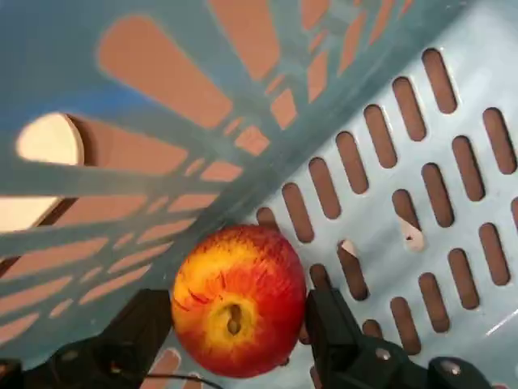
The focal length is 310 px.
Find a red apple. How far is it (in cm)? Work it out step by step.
Location: (236, 302)
Endpoints: (172, 310), (304, 294)
Apparent size = √((304 − 172)² + (310 − 294)²) = 133 px
Actual size ≈ 5.5 cm
Distance = focal length × actual size ÷ apparent size = 310 × 5.5 ÷ 133 = 12.8 cm
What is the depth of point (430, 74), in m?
0.17
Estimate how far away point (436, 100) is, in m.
0.17
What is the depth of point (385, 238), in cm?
18.4
